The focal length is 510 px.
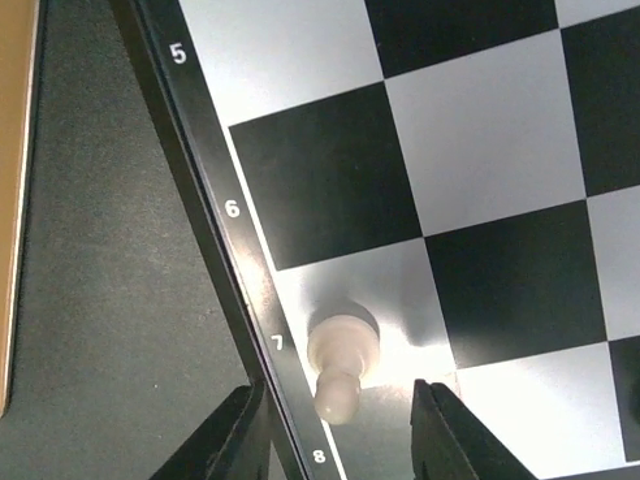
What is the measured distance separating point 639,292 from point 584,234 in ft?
0.056

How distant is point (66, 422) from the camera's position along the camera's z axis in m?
0.148

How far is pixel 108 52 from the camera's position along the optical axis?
113 millimetres

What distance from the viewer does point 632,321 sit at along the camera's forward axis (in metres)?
0.103

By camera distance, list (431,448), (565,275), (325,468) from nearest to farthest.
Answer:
1. (431,448)
2. (565,275)
3. (325,468)

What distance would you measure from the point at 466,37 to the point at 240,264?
63 mm

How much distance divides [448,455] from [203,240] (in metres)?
0.065

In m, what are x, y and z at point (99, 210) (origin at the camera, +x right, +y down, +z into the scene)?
(-0.054, -0.007, 0.125)

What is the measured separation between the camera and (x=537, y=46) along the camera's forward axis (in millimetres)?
89

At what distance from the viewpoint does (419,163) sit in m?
0.098

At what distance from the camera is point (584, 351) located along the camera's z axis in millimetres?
106

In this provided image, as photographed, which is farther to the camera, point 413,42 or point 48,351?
point 48,351

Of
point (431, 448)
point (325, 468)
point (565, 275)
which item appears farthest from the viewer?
point (325, 468)

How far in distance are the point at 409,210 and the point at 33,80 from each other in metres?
0.090

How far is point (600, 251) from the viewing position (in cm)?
9.9

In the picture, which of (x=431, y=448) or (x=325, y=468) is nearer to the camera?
(x=431, y=448)

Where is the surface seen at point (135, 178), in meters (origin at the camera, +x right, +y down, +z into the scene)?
(-0.044, -0.015, 0.122)

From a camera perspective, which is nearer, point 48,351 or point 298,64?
point 298,64

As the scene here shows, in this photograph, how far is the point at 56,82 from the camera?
0.116 metres

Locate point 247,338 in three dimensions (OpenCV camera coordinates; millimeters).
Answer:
(-16, 22, 115)

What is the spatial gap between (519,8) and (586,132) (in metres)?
0.025

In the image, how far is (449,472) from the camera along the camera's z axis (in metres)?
0.070

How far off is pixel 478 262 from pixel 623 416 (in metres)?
0.049
